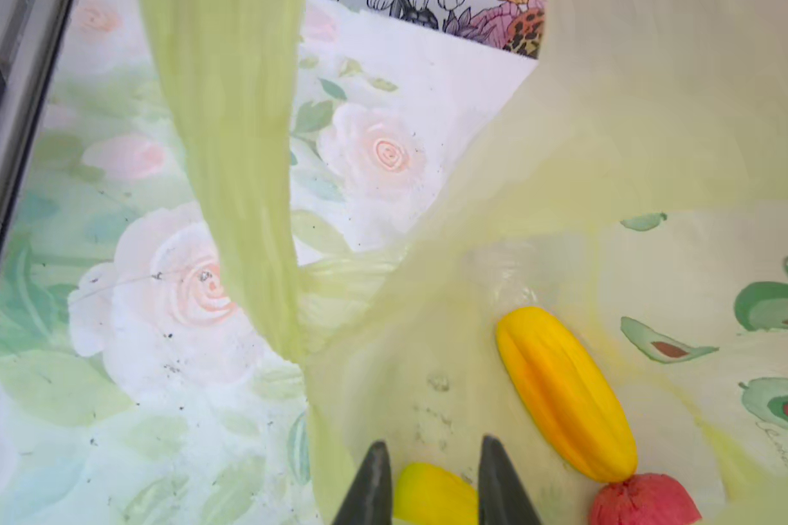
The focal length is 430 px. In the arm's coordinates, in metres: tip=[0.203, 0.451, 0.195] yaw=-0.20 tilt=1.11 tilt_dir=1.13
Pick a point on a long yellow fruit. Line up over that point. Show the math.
Long yellow fruit: at (564, 390)
Spot straight below the gripper: (284, 503)
Error right in the picture ≈ 0.170 m
Error up in the picture ≈ 0.061 m
Picture right, in the arm's axes = (cos(yaw), sin(yaw)) = (cos(-0.20), sin(-0.20)) = (0.980, -0.199)
Picture up, in the arm's axes = (-sin(yaw), cos(yaw)) = (0.199, 0.980)
Move = error right × picture right + error up × picture up = 0.170 × (0.980, -0.199) + 0.061 × (0.199, 0.980) = (0.179, 0.026) m
Goal = tip + move = (0.203, 0.451) + (0.179, 0.026) = (0.382, 0.477) m
Distance to move = √(0.179² + 0.026²) = 0.181 m
Lined up to begin with (within 0.02 m)? 0.181 ≥ 0.02, so no
